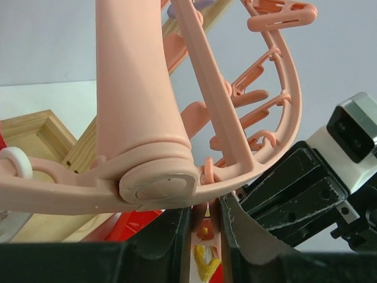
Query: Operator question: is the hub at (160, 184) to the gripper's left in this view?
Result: Yep
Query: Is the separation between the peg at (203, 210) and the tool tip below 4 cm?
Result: Yep
